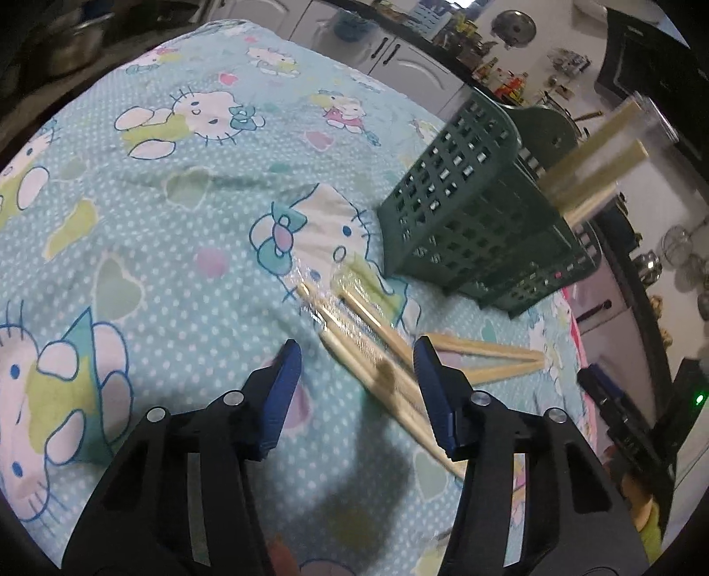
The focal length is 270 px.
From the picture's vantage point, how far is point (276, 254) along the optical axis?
0.141m

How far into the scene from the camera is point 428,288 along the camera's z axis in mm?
195

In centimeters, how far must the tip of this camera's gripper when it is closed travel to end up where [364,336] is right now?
1.4

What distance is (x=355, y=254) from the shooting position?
17.1cm

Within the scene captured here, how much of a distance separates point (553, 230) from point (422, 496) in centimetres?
18.1

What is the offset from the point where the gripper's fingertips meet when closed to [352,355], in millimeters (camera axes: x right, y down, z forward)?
(-1, 1, 2)

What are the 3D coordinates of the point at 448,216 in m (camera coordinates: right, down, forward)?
(0.052, -0.036, 0.141)

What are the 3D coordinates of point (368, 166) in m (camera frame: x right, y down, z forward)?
(0.013, -0.107, 0.238)

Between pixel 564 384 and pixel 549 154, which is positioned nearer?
pixel 549 154

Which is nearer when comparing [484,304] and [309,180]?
[309,180]

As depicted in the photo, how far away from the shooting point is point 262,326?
0.389 feet

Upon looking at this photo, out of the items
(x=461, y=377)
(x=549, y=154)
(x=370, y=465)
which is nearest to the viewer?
(x=461, y=377)

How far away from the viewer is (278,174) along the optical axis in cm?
17.2

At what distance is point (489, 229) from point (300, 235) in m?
0.114

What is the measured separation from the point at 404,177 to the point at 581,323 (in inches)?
22.94

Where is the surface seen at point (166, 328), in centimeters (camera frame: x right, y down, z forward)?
(-7.8, 1.9, 9.3)

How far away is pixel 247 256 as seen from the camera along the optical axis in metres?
0.131

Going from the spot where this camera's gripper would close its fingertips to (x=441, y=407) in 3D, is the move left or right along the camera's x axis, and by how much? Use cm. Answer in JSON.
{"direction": "right", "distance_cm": 2.8}

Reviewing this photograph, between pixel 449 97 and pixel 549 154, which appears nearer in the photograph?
pixel 549 154

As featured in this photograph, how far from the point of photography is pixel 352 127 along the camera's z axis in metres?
0.268

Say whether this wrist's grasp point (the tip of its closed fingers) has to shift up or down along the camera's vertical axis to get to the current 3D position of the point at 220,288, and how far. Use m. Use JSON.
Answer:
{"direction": "up", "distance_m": 0.032}

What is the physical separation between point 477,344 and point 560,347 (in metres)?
0.240

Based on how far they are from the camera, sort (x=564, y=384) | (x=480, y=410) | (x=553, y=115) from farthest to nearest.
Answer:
(x=564, y=384) → (x=553, y=115) → (x=480, y=410)

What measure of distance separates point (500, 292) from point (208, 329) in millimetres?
216

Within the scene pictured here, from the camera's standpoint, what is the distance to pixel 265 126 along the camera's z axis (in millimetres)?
193

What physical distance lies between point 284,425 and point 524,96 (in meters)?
1.984

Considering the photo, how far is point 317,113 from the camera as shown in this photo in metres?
0.249
